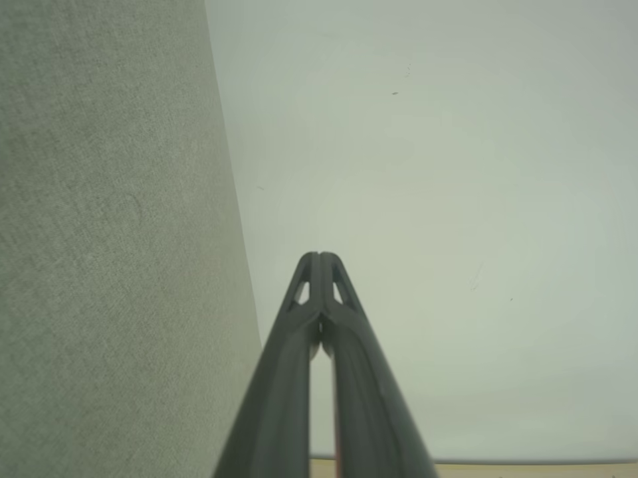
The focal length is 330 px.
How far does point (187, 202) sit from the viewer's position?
0.272 m

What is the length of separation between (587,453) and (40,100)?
1.831m

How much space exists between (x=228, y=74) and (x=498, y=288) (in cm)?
72.8

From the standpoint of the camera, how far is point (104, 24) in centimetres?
15.9

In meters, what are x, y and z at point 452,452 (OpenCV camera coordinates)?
(0.504, 0.806, 1.236)

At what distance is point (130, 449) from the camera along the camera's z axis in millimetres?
211

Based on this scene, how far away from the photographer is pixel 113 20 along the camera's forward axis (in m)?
0.165

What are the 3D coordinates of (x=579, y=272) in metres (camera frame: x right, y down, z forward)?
(0.581, 0.075, 0.732)

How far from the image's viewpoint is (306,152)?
582mm

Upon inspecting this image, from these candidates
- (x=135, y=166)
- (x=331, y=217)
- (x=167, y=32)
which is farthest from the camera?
(x=331, y=217)

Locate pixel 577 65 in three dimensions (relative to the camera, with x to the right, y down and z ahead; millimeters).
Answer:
(406, -273, 497)

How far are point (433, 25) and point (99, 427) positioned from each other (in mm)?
596

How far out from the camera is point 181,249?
267mm

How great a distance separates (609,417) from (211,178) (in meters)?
1.478

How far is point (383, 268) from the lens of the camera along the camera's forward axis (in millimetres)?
738

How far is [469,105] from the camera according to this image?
537mm

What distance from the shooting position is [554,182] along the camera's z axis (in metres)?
0.613

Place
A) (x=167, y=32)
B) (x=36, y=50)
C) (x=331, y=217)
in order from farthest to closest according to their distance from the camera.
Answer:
(x=331, y=217)
(x=167, y=32)
(x=36, y=50)

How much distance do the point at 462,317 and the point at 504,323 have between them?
0.110 meters

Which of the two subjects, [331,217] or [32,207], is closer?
[32,207]

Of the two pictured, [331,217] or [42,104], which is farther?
[331,217]

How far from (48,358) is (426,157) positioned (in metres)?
0.586

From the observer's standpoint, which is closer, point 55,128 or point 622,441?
point 55,128
